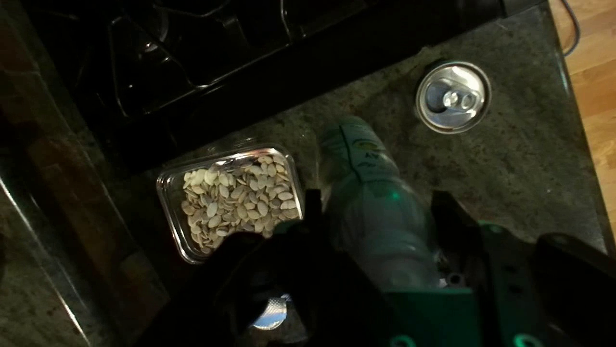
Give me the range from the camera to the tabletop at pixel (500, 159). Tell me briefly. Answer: From the viewpoint of this photo, the tabletop at pixel (500, 159) is 42.6 cm away.
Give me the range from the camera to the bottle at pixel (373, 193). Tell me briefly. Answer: From the viewpoint of this photo, the bottle at pixel (373, 193) is 14.7 cm away.
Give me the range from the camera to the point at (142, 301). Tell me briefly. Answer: From the viewpoint of this photo, the point at (142, 301) is 54.2 cm away.
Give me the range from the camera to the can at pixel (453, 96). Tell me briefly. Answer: From the viewpoint of this photo, the can at pixel (453, 96) is 27.3 cm away.
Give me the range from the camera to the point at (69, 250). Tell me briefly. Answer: From the viewpoint of this photo, the point at (69, 250) is 47.4 cm away.
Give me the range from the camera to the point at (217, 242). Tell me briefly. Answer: From the viewpoint of this photo, the point at (217, 242) is 47.8 cm away.
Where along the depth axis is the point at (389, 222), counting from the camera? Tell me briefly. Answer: The estimated depth of the point at (389, 222) from the camera is 13.6 cm.
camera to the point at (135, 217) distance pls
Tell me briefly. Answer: The point at (135, 217) has a depth from the camera of 55.5 cm.
